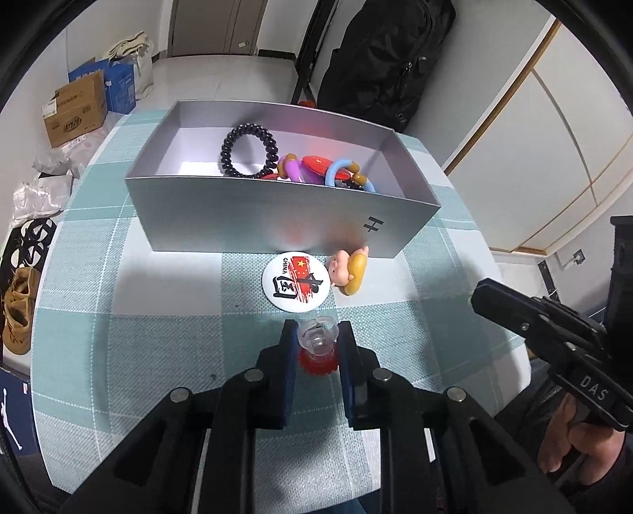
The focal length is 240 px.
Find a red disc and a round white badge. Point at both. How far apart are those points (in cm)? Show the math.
Red disc: pixel (315, 163), depth ~ 18.0 cm
Round white badge: pixel (295, 280), depth ~ 14.8 cm
Gap in the image plane ~ 9.2 cm
Depth gap = 18.0 - 14.8 = 3.2 cm
Total distance = sqrt(gap in the image plane**2 + depth gap**2) = sqrt(9.2**2 + 3.2**2) = 9.7 cm
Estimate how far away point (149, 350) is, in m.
0.107
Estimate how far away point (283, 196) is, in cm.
11.6
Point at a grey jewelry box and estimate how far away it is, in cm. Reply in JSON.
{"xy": [190, 207], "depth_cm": 11.0}
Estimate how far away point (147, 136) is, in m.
0.182
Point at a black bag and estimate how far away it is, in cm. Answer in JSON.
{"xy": [374, 79], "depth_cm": 35.2}
